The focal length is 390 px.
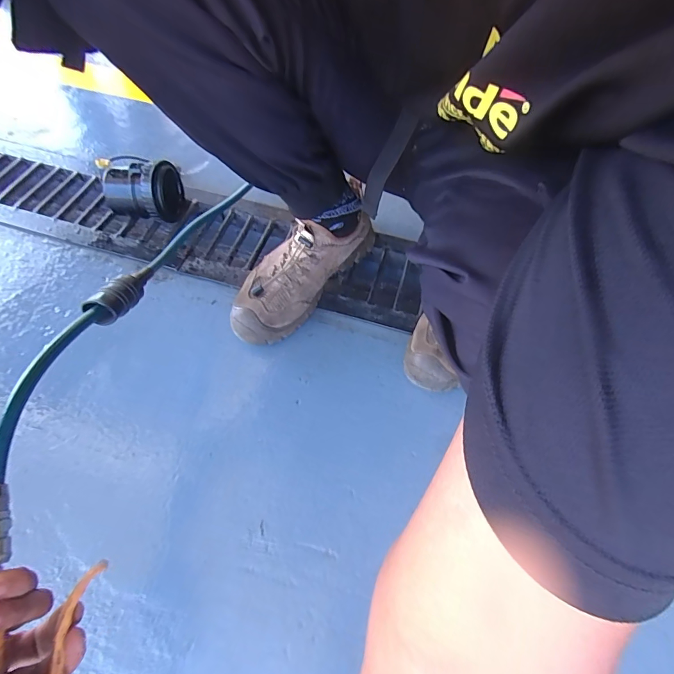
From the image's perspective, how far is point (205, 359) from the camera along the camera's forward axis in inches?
22.39

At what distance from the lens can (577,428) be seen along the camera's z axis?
0.341 feet

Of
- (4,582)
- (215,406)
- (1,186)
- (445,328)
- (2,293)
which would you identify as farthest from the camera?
(1,186)

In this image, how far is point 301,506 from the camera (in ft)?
1.546

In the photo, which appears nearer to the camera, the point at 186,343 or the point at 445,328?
the point at 445,328

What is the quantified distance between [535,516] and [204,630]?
439 millimetres

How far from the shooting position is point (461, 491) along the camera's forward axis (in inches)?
5.17

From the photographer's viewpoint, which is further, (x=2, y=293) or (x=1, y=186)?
(x=1, y=186)

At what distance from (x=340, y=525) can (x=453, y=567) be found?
365 mm

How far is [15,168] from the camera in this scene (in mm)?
796

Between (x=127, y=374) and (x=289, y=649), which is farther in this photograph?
(x=127, y=374)

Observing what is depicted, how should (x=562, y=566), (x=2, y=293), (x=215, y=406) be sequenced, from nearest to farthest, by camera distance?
1. (x=562, y=566)
2. (x=215, y=406)
3. (x=2, y=293)

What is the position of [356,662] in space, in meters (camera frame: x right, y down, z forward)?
(0.020, 0.332, 0.396)

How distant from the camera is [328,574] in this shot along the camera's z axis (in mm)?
438

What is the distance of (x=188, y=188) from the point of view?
73.7 centimetres

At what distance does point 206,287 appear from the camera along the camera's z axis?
2.063ft

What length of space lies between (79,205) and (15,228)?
11.2 centimetres

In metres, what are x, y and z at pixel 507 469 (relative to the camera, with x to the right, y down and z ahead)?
(0.052, 0.040, 0.118)

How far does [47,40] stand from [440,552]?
0.350 meters

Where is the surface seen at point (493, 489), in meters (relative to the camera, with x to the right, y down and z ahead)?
(0.048, 0.047, 0.120)

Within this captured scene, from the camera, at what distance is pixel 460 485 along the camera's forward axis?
13.2cm

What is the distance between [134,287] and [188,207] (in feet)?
1.097

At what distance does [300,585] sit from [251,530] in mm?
82
